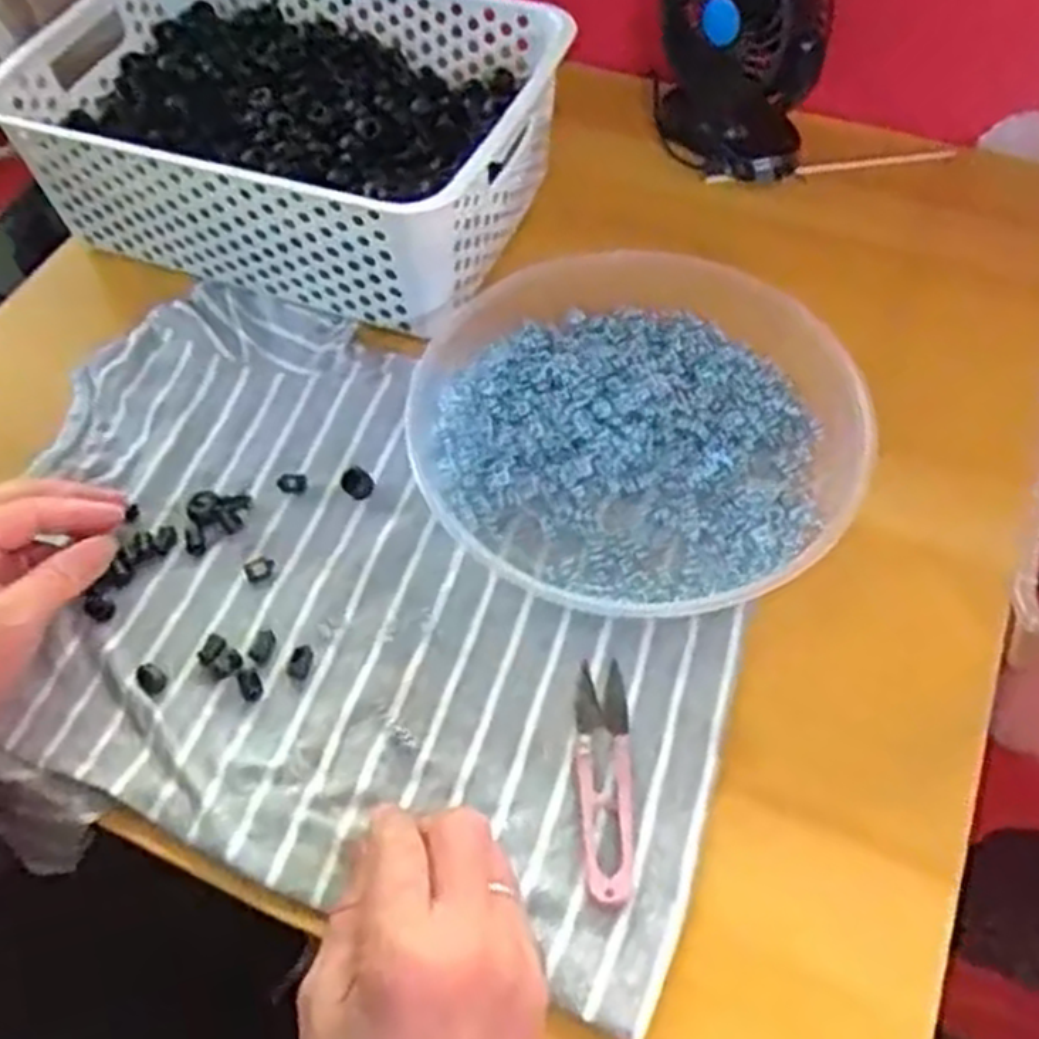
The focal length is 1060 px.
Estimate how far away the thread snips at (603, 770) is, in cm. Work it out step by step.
Endpoints: (588, 665), (603, 909)
True span ≈ 10.3 cm
Span in pixels = √((603 − 588)² + (909 − 665)²) = 244 px
Distance = focal length × true span / span in pixels = 1060 × 10.3 / 244 = 44.7 cm
